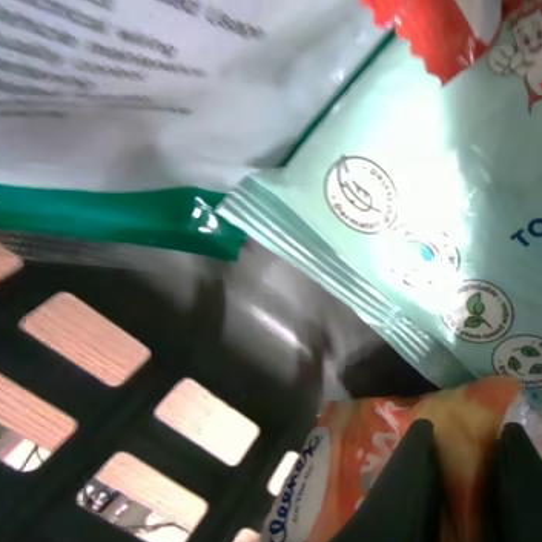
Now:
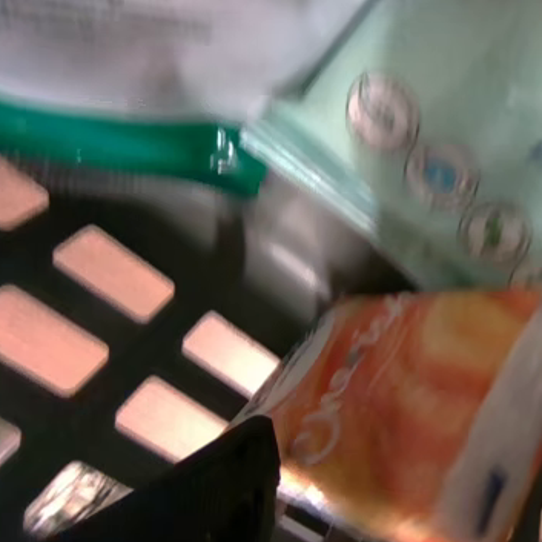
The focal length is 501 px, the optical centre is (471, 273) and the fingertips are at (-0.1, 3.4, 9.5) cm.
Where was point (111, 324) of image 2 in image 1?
[80, 393]
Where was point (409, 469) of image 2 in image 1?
out of view
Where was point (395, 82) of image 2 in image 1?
[374, 163]
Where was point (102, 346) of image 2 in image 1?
[69, 419]
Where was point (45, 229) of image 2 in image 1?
[15, 297]
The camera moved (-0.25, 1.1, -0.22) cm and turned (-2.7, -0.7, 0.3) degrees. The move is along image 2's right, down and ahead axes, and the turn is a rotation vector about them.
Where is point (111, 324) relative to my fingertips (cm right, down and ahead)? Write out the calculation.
Match in image 1: (80, 393)
Lens distortion: small
With the camera's turn undone = (80, 393) rotated by (2.7, 0.7, -0.3) degrees = (94, 369)
Disparity in y = 369 - 324 = 45 px
Pixels from centre = 369 - 273 = 96 px
Depth = (focal length * move down - pixels from centre * move ahead) / disparity = (501 * 1.1 - 96 * (-0.22)) / 45 = (551.1 - (-21.12)) / 45 = 572.22 / 45 = 12.7 cm
Right of the camera: about -9.3 cm
Down from the camera: about 1.3 cm
Offset = (right, down, depth) - fingertips = (-9.3, 1.3, 12.7) - (-0.1, 3.4, 9.5) = (-9.2, -2.1, 3.2) cm
Between the fingers? no
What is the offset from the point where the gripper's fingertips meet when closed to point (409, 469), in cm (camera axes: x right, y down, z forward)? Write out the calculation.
Match in image 1: out of view, so can't triangulate
Estimated depth: about 8.9 cm
Right of the camera = (x - centre x) * depth / focal length = (409 - 471) * 8.9 / 501 = -1.1 cm
Down from the camera = (y - centre y) * depth / focal length = (469 - 273) * 8.9 / 501 = 3.5 cm
Offset = (right, down, depth) - fingertips = (-1.1, 3.5, 8.9) - (-0.1, 3.4, 9.5) = (-1.0, 0.1, -0.6) cm
Between the fingers? yes
